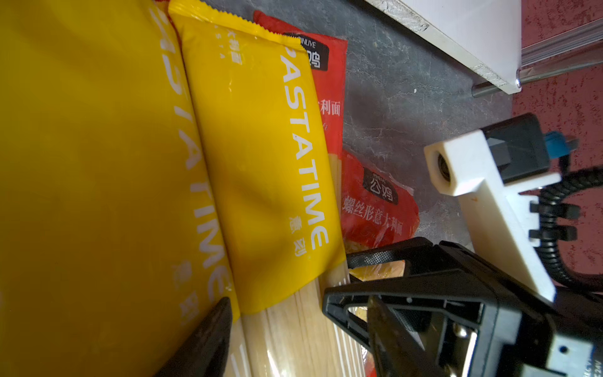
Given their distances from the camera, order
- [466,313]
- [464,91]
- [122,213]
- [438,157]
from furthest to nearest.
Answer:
[464,91]
[438,157]
[466,313]
[122,213]

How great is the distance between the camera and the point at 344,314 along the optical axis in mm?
129

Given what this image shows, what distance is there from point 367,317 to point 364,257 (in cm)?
6.9

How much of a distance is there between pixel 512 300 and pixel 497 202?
44 millimetres

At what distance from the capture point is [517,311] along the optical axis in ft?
0.308

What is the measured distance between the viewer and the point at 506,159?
0.360 ft

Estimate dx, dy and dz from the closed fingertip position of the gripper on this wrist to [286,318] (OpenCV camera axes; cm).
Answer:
(-0.7, 1.9, 2.7)

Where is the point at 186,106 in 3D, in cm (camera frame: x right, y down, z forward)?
(-5.0, -3.3, 9.3)

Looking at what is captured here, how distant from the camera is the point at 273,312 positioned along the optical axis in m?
0.117

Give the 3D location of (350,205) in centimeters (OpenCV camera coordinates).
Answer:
(4.6, 1.6, 19.5)

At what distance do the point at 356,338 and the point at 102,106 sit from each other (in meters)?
0.156

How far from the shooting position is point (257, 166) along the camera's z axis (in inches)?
4.56

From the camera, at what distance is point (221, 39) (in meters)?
0.112

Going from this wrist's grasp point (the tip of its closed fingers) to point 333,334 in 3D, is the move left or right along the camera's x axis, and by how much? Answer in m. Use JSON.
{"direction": "right", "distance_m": 0.023}

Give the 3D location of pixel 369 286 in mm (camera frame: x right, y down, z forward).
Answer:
(40, 53, 122)

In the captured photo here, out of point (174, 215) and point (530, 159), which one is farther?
point (530, 159)

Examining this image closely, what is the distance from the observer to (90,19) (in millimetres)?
66

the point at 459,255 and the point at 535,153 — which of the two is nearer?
the point at 535,153

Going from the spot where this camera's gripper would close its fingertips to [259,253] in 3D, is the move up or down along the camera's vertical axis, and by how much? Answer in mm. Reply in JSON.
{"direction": "up", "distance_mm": 18}

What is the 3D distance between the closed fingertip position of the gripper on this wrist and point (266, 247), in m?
0.034

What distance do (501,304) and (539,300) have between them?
2.0cm

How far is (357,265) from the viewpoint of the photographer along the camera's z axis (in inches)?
6.31

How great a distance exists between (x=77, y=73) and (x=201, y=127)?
0.143 feet

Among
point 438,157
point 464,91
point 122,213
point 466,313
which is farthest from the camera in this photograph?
point 464,91

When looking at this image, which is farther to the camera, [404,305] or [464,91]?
[464,91]

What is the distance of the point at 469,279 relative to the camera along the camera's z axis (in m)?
0.109

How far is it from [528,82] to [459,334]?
487 mm
